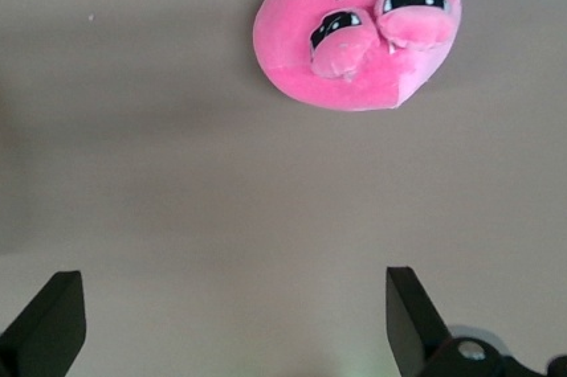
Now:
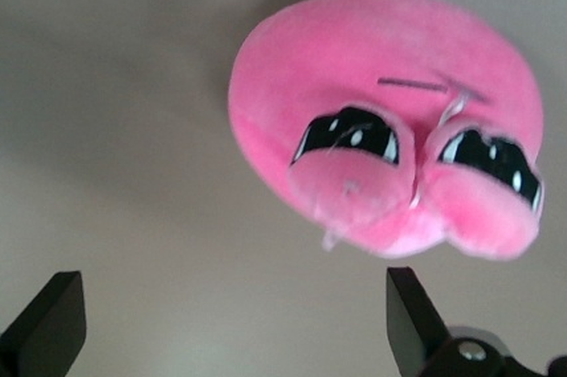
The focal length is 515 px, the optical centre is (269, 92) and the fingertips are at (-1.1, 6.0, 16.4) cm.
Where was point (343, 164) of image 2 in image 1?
[334, 39]
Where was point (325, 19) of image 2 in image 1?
out of view
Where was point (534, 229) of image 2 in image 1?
[453, 21]
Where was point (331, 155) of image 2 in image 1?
[326, 40]
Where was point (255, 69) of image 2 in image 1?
[267, 37]
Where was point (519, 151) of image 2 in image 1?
out of view
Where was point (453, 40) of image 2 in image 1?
out of view
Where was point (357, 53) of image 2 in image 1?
out of view
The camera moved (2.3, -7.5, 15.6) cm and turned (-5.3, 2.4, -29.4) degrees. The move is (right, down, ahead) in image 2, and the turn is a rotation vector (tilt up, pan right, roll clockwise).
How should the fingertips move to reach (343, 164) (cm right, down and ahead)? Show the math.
Match in image 1: (334, 39)
Lens distortion: small
Without the rotation = (334, 39) rotated by (5.3, -2.4, 29.4) degrees = (343, 27)
Shift in y = 27 - 164 = -137 px
Pixels from centre = 27 - 92 = -65 px
Depth = (focal length × move down - pixels from centre × move ahead) / shift = (515 × (-7.5) - (-65) × 15.6) / (-137) = (-3862.5 - (-1014)) / (-137) = -2848.5 / (-137) = 20.8 cm
Right of the camera = (x - centre x) × depth / focal length = (343 - 269) × 20.8 / 515 = 3.0 cm
Down from the camera = (y - centre y) × depth / focal length = (164 - 92) × 20.8 / 515 = 2.9 cm
Offset = (right, down, depth) - fingertips = (3.0, 2.9, 20.8) - (-1.1, 6.0, 16.4) = (4.1, -3.1, 4.4) cm
If I closed now, would that point be between the fingertips? no
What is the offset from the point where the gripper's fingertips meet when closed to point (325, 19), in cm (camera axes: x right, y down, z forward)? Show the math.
Match in image 1: out of view, so can't triangulate
Depth ≈ 28.5 cm
Right of the camera = (x - centre x) × depth / focal length = (325 - 269) × 28.5 / 515 = 3.1 cm
Down from the camera = (y - centre y) × depth / focal length = (19 - 92) × 28.5 / 515 = -4.0 cm
Offset = (right, down, depth) - fingertips = (3.1, -4.0, 28.5) - (-1.1, 6.0, 16.4) = (4.2, -10.0, 12.1) cm
If I closed now, would that point be between the fingertips? no
